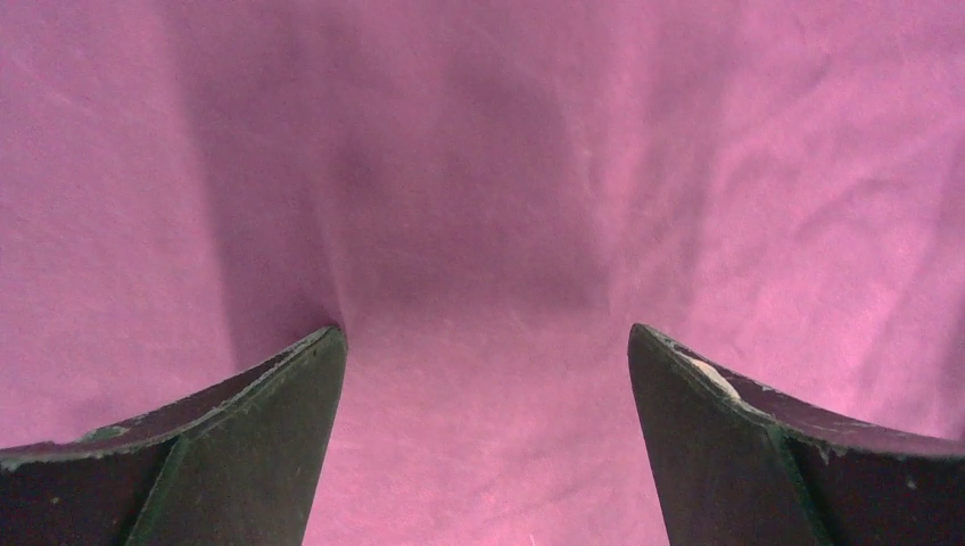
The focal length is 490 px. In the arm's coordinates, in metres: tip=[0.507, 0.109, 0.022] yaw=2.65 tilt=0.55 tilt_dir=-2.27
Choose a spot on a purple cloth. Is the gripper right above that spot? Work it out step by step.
Purple cloth: at (491, 179)
Going straight down, the gripper lands at: (480, 324)
Gap right in the image ≈ 0.004 m
Gap up in the image ≈ 0.046 m
Image right, in the arm's axes = (cos(yaw), sin(yaw)) = (cos(2.65), sin(2.65)) = (-0.882, 0.472)
Image up, in the arm's axes = (-sin(yaw), cos(yaw)) = (-0.472, -0.882)
Move = gap right × image right + gap up × image up = 0.004 × (-0.882, 0.472) + 0.046 × (-0.472, -0.882) = (-0.025, -0.039) m
New position = tip + move = (0.507, 0.109) + (-0.025, -0.039) = (0.482, 0.070) m
Distance to move = √((-0.025)² + (-0.039)²) = 0.046 m
Lined up (within 0.02 m)? 0.046 ≥ 0.02, so no
